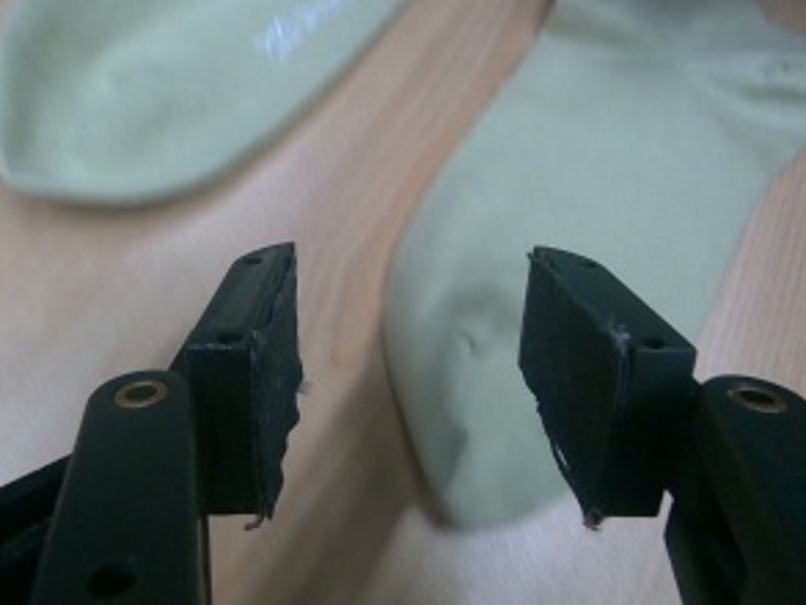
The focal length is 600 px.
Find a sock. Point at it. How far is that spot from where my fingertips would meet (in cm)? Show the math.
Where the fingertips would meet: at (408, 315), depth ≈ 11.4 cm
Sock: at (667, 97), depth ≈ 18.0 cm
Forward = object depth − fingertip depth = 18.0 − 11.4 = 6.6 cm
Right of the fingertips ≈ 8.4 cm
Down from the fingertips ≈ -6.1 cm
Straight-line distance = √(forward² + right² + down²) = √(6.6² + 8.4² + (-6.1)²) = 12.3 cm
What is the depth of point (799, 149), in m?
0.18
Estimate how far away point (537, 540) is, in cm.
12.5
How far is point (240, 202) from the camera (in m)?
0.15
